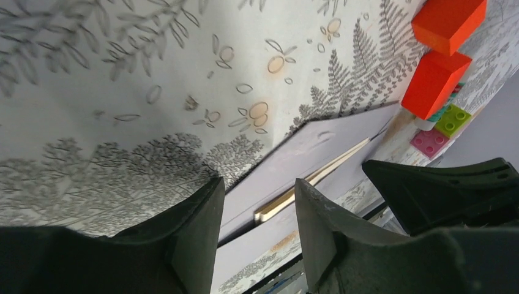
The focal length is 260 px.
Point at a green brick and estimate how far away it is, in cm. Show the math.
Position in the image: (455, 119)
Edge pixels: (444, 134), (461, 109)
Size in the image = sqrt((461 - 444)^2 + (134 - 109)^2) = 30 px
Physical size: about 3.4 cm
Depth = focal length * physical size / size in the image = 260 * 3.4 / 30 = 29.5 cm
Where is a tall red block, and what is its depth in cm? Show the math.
Position in the image: (440, 70)
Edge pixels: (416, 69), (451, 92)
Size in the image = sqrt((451 - 416)^2 + (92 - 69)^2) = 42 px
Physical size: about 3.4 cm
Depth = focal length * physical size / size in the image = 260 * 3.4 / 42 = 21.0 cm
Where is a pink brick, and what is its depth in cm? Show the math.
Position in the image: (429, 141)
Edge pixels: (421, 152), (437, 131)
Size in the image = sqrt((437 - 421)^2 + (152 - 131)^2) = 26 px
Physical size: about 3.2 cm
Depth = focal length * physical size / size in the image = 260 * 3.2 / 26 = 32.0 cm
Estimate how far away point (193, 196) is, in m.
0.109
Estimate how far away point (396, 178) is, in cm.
26.4
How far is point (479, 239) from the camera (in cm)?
3.3
